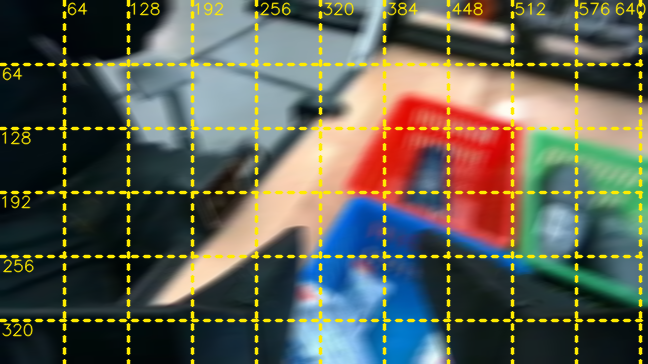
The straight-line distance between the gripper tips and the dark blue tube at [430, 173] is 198 millimetres.
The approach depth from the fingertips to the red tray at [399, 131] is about 234 millimetres.
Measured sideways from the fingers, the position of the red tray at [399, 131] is 63 millimetres right.
